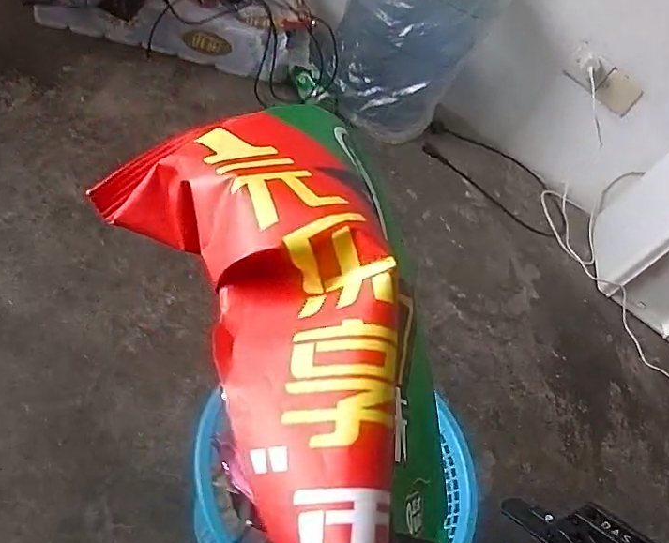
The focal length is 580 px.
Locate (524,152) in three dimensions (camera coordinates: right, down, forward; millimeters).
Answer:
(446, -292, 1302)

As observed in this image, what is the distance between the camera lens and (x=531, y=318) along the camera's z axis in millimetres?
1008

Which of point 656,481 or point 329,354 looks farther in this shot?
point 656,481

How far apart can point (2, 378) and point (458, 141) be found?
103.0 centimetres

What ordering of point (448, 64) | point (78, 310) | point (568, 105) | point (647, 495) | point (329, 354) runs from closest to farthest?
1. point (329, 354)
2. point (78, 310)
3. point (647, 495)
4. point (448, 64)
5. point (568, 105)

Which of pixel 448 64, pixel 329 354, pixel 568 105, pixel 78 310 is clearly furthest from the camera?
pixel 568 105

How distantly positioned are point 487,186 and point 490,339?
40.9 cm

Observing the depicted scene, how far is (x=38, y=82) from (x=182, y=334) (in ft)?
1.726

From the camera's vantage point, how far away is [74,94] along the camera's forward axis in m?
0.855

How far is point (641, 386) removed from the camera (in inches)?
41.48

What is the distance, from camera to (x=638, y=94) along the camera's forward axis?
1.106 meters

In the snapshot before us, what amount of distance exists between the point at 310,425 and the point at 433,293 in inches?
34.16

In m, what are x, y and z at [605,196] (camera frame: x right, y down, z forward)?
(0.657, -0.201, 1.298)

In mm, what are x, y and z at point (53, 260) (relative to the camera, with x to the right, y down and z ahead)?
(-356, -24, 675)

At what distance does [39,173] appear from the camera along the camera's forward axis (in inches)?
29.11

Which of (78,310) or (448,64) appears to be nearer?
(78,310)

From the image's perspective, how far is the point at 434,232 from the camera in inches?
40.36

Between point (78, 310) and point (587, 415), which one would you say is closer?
point (78, 310)

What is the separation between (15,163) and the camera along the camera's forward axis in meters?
0.731

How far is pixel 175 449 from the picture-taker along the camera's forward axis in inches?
23.76

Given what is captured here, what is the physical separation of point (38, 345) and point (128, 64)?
57.5 centimetres

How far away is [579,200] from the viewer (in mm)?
1327

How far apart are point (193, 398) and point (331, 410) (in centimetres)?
60.9
